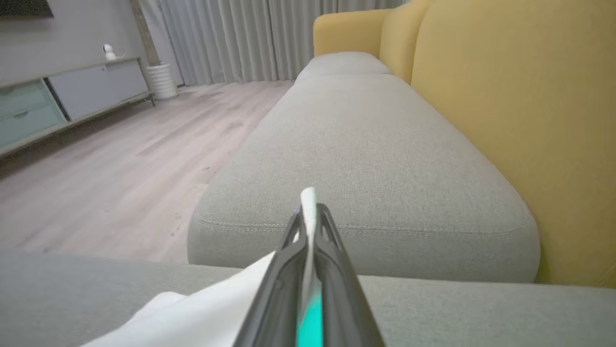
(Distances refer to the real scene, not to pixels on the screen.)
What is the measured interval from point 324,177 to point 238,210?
0.491ft

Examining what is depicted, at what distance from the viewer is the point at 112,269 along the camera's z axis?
256 millimetres

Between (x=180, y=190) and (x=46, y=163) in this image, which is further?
(x=46, y=163)

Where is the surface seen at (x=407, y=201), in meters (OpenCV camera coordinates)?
(0.146, 0.012, 0.350)

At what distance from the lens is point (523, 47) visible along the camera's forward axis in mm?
401

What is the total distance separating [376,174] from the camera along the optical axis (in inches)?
15.43

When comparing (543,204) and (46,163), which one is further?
(46,163)

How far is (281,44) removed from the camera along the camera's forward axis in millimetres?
2932

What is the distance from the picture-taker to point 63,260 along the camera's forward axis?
272 mm

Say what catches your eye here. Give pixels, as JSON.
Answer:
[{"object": "sleeve", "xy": [207, 313]}]

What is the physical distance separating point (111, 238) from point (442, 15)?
138.9 centimetres

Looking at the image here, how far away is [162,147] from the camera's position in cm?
151.0

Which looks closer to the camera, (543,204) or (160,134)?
(543,204)

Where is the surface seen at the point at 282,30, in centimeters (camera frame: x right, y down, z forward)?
(-31.6, -196.7, 284.8)

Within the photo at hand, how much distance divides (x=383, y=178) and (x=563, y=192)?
245 millimetres

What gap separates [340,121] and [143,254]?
74.2 cm

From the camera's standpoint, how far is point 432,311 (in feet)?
0.641

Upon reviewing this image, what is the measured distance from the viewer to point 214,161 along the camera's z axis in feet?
4.216
